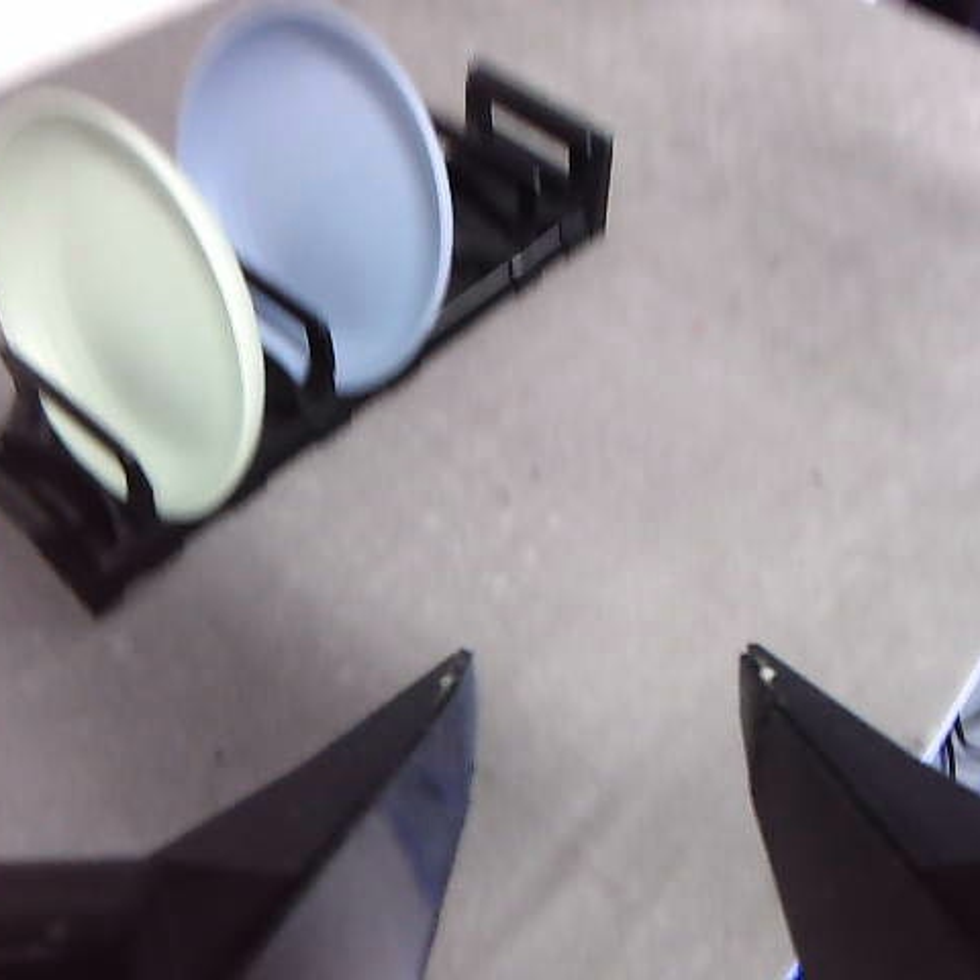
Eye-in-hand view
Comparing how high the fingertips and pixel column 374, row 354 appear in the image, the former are lower.
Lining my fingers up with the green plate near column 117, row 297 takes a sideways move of 24 cm to the left.
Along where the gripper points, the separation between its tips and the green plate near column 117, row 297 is 35 cm.
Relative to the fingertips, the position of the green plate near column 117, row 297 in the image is higher.
